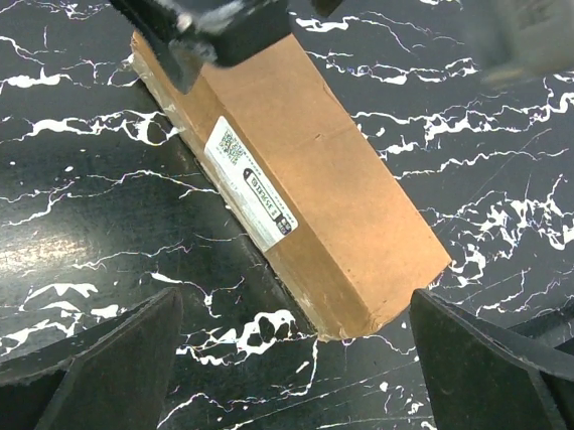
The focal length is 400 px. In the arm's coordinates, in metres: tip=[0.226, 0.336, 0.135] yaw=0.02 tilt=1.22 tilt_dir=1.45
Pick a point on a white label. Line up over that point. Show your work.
White label: pixel (267, 213)
Going straight down, the gripper lands at: (230, 330)
Gap right in the image ≈ 0.010 m
Gap up in the image ≈ 0.066 m
Image right, in the arm's axes = (cos(yaw), sin(yaw)) = (cos(0.02), sin(0.02)) = (1.000, 0.020)
Image up, in the arm's axes = (-sin(yaw), cos(yaw)) = (-0.020, 1.000)
Move = gap right * image right + gap up * image up = 0.010 * (1.000, 0.020) + 0.066 * (-0.020, 1.000) = (0.009, 0.066) m
Goal = tip + move = (0.226, 0.336) + (0.009, 0.066) = (0.235, 0.402) m
Length of the move = sqrt(0.009^2 + 0.066^2) = 0.067 m
Lined up before the move (within 0.02 m)? 0.067 >= 0.02, so no
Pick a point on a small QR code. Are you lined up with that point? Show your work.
Small QR code: pixel (231, 146)
Going straight down, the gripper lands at: (230, 330)
Gap right in the image ≈ -0.016 m
Gap up in the image ≈ 0.099 m
Image right, in the arm's axes = (cos(yaw), sin(yaw)) = (cos(0.02), sin(0.02)) = (1.000, 0.020)
Image up, in the arm's axes = (-sin(yaw), cos(yaw)) = (-0.020, 1.000)
Move = gap right * image right + gap up * image up = -0.016 * (1.000, 0.020) + 0.099 * (-0.020, 1.000) = (-0.018, 0.099) m
Goal = tip + move = (0.226, 0.336) + (-0.018, 0.099) = (0.208, 0.435) m
Length of the move = sqrt((-0.018)^2 + 0.099^2) = 0.101 m
Lined up (within 0.02 m)? 0.101 >= 0.02, so no
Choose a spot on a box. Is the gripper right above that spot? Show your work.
Box: pixel (269, 133)
Going straight down, the gripper lands at: (230, 330)
Gap right in the image ≈ 0.002 m
Gap up in the image ≈ 0.101 m
Image right, in the arm's axes = (cos(yaw), sin(yaw)) = (cos(0.02), sin(0.02)) = (1.000, 0.020)
Image up, in the arm's axes = (-sin(yaw), cos(yaw)) = (-0.020, 1.000)
Move = gap right * image right + gap up * image up = 0.002 * (1.000, 0.020) + 0.101 * (-0.020, 1.000) = (0.000, 0.101) m
Goal = tip + move = (0.226, 0.336) + (0.000, 0.101) = (0.226, 0.437) m
Length of the move = sqrt(0.000^2 + 0.101^2) = 0.101 m
Lined up (within 0.02 m)? 0.101 >= 0.02, so no
